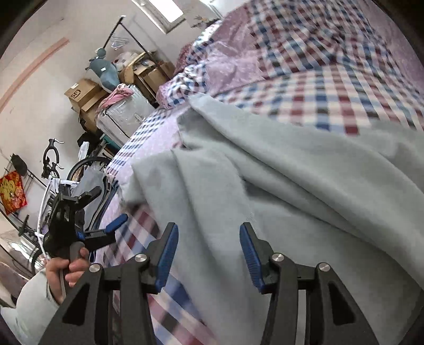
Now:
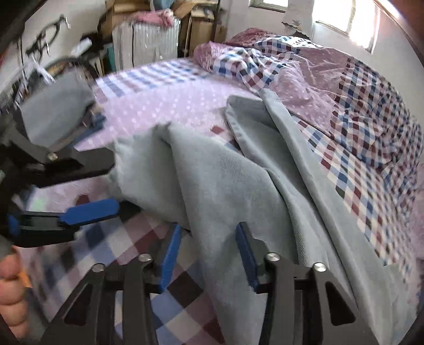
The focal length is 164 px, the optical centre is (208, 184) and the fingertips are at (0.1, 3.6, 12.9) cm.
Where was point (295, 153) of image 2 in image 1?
[220, 129]
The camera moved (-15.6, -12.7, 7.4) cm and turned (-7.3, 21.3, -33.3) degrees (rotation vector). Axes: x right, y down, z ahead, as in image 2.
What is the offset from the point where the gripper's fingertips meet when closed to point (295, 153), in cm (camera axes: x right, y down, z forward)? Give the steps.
Match in image 1: (220, 129)
Lens distortion: too large to triangulate
Depth ≈ 22.4 cm
Right of the camera ≈ 13.3 cm
Down from the camera ≈ -4.7 cm
Offset = (right, down, depth) − fingertips = (13.3, -4.7, 22.4) − (0.1, 3.6, 12.9) = (13.2, -8.3, 9.5) cm
Between the fingers? no
